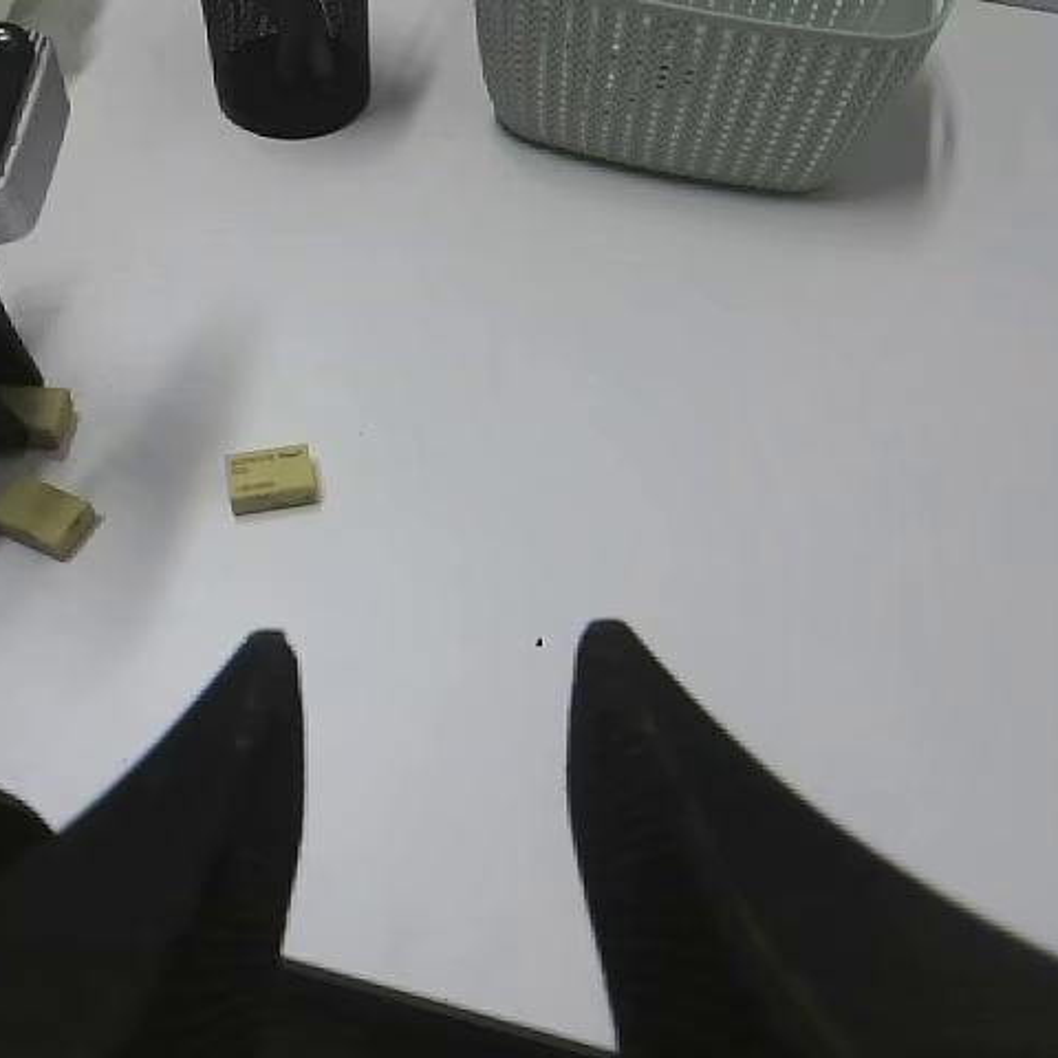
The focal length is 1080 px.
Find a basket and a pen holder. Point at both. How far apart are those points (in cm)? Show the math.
Basket: at (748, 93), depth ~ 45.7 cm
Pen holder: at (287, 56), depth ~ 48.5 cm
Gap in the image plane ~ 19.9 cm
Depth gap = 48.5 - 45.7 = 2.8 cm
Distance = sqrt(gap in the image plane**2 + depth gap**2) = sqrt(19.9**2 + 2.8**2) = 20.1 cm
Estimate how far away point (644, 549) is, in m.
0.39
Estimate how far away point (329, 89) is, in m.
0.50
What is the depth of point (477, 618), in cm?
37.1
